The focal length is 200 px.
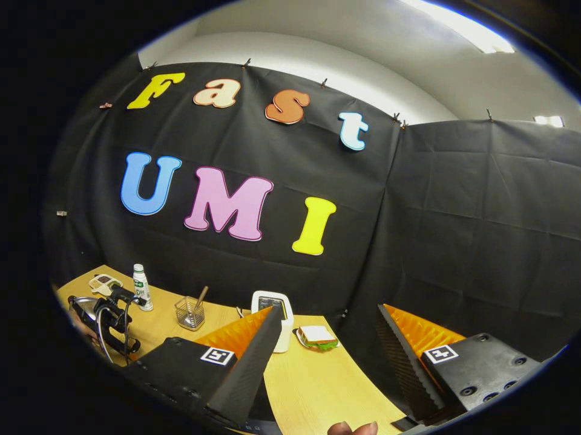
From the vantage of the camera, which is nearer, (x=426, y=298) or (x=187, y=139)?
(x=426, y=298)

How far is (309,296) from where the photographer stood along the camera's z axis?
0.981 meters

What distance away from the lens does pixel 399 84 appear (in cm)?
140.0

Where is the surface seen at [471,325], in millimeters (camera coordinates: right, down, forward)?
(747, 545, 424)

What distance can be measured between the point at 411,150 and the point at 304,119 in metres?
0.723

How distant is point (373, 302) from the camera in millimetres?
897

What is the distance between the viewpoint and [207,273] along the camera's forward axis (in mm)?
855

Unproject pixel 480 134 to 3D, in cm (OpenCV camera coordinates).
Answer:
(107.7, -59.5, 61.7)

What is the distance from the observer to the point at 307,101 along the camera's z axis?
37.05 inches

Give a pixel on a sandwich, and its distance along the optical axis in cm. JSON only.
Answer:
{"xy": [316, 337], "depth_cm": 51.8}

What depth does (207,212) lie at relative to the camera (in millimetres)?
845

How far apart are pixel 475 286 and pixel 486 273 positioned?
0.085 meters

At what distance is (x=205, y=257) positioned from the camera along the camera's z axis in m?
0.850

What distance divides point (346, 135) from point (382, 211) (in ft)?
1.845

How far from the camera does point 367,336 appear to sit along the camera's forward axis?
0.830 metres

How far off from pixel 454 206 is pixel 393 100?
1.426 meters

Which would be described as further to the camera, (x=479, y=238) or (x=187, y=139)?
(x=187, y=139)

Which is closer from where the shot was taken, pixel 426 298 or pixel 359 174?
pixel 426 298
